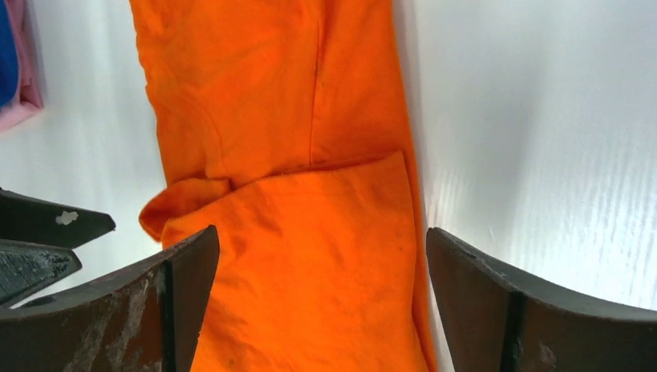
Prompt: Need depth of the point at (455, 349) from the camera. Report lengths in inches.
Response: roughly 4.6 inches

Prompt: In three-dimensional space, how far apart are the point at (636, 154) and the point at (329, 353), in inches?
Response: roughly 8.6 inches

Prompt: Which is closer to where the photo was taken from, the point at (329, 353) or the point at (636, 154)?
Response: the point at (636, 154)

